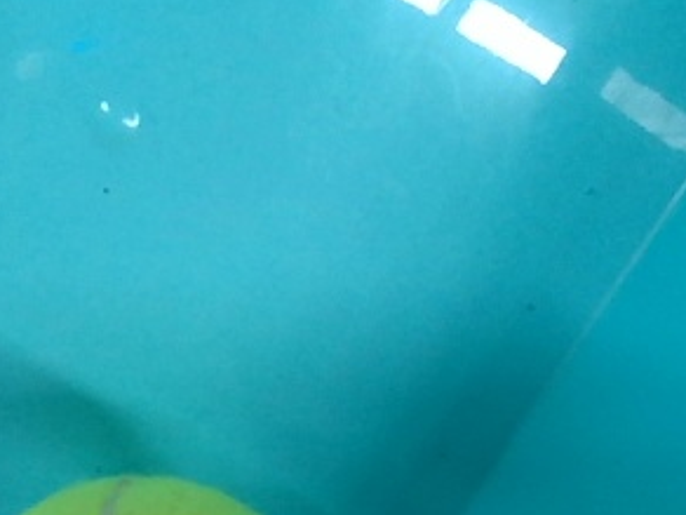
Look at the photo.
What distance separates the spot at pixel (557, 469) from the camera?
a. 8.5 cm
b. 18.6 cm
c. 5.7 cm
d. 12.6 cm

b. 18.6 cm

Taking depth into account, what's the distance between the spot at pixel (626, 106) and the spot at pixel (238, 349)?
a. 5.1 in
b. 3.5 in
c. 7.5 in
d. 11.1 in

b. 3.5 in

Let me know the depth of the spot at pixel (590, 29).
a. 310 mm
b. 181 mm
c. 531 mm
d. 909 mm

b. 181 mm

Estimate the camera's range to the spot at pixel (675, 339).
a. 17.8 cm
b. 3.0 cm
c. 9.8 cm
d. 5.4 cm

a. 17.8 cm

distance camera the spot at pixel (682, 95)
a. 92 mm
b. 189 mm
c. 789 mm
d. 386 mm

b. 189 mm

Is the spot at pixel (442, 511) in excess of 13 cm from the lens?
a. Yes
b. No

a. Yes

